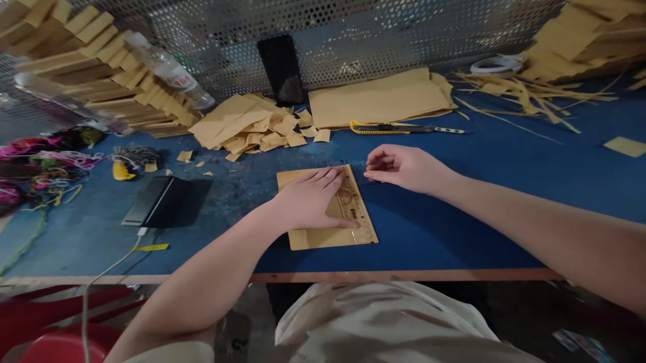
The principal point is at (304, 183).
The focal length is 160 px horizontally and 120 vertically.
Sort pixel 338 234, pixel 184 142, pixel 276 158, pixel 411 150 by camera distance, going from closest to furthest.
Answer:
pixel 411 150 < pixel 338 234 < pixel 276 158 < pixel 184 142

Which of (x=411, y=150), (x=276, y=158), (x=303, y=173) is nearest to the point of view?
(x=411, y=150)

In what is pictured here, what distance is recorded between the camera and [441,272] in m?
0.214

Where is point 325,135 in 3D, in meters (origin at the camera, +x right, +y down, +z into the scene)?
(0.047, -0.143, 0.360)

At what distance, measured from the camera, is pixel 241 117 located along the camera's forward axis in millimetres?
401

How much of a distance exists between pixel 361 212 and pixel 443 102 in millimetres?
362

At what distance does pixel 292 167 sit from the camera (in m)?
0.342

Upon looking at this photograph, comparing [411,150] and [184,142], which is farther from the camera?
[184,142]

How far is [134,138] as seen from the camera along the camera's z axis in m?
0.513

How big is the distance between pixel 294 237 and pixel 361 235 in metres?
0.106

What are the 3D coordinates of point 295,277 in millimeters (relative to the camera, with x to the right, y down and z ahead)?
(-14, 191, 244)

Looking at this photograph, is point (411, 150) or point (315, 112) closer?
point (411, 150)

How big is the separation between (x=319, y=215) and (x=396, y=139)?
264 mm

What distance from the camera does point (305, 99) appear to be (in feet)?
1.463

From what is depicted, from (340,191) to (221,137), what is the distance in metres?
0.325

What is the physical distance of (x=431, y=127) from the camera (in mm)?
325

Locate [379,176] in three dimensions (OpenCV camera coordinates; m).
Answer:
(0.115, -0.013, 0.248)

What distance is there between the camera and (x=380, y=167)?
274 millimetres

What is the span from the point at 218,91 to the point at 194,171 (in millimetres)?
325

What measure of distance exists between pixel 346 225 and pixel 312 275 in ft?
0.367

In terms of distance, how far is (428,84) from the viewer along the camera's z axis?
1.212 ft

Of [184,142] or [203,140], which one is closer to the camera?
[203,140]

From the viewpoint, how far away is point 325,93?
1.426 ft
